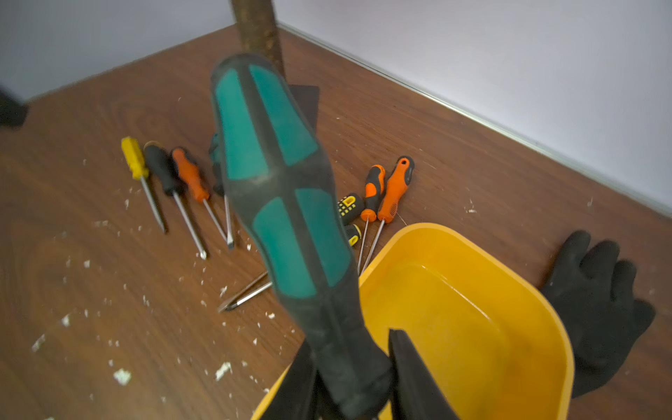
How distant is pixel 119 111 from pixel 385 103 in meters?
0.488

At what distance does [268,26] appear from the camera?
29.9cm

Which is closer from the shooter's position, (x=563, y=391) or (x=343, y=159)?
(x=563, y=391)

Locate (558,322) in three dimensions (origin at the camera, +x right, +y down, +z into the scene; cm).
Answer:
(17.7, 8.7, 19.6)

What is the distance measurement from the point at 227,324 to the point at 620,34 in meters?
0.571

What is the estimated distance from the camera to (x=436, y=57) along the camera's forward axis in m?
0.444

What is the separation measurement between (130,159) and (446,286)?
45.6 cm

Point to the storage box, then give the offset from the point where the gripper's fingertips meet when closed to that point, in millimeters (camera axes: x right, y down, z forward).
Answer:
(469, 298), offset (133, 40, 170)

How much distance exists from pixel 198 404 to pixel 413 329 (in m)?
0.208

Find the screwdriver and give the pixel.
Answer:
(277,189)

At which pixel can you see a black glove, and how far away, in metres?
(599, 301), 0.260 metres

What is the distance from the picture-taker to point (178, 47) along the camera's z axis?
54.8 centimetres

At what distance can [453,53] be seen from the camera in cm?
42.5

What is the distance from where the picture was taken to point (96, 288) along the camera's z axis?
25.0cm

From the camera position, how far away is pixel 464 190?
1.211ft

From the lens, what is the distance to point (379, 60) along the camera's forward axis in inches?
20.33

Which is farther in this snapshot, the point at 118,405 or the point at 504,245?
the point at 504,245

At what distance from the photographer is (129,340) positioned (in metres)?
0.226

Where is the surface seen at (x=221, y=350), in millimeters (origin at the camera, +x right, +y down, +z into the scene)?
(-122, 126, 227)

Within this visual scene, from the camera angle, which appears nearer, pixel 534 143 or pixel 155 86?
pixel 534 143
